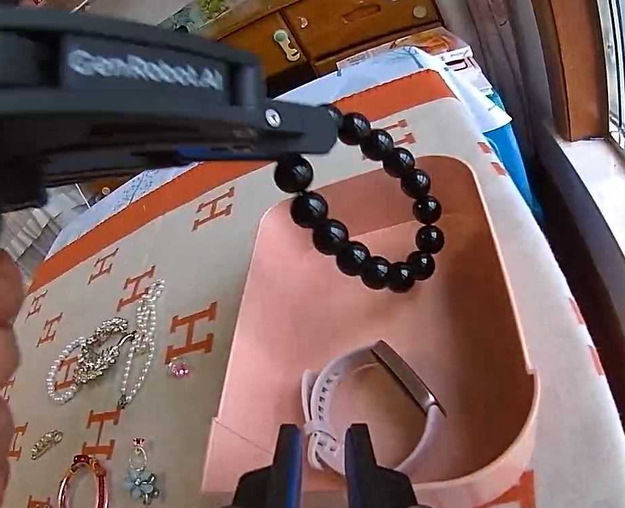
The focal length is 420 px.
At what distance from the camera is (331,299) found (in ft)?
0.799

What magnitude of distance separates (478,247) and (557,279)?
0.155 ft

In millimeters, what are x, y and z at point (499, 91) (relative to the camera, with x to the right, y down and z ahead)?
(472, -440, 948)

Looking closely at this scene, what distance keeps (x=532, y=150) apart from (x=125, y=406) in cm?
115.2

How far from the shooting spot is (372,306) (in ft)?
0.749

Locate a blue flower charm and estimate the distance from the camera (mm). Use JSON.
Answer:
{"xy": [143, 482], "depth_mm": 209}

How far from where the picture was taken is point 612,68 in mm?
585

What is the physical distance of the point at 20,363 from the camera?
0.431 m

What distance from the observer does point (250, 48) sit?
95.2 cm

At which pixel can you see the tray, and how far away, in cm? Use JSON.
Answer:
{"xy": [517, 335], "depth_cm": 13.5}

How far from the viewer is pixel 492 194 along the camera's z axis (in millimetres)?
246

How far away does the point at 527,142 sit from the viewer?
3.388 ft

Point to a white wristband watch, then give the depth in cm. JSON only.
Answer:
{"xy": [388, 395], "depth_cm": 18.3}

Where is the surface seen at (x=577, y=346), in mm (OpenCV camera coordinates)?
(122, 37, 160)

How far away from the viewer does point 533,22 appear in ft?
2.203

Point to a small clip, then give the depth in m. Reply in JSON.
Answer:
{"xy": [47, 443], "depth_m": 0.294}

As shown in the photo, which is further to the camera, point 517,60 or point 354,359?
point 517,60

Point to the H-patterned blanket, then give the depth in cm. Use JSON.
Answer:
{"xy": [198, 239], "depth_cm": 37.7}

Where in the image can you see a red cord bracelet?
[82,491]

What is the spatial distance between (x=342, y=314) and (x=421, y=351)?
0.175 ft

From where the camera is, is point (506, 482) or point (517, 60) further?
point (517, 60)
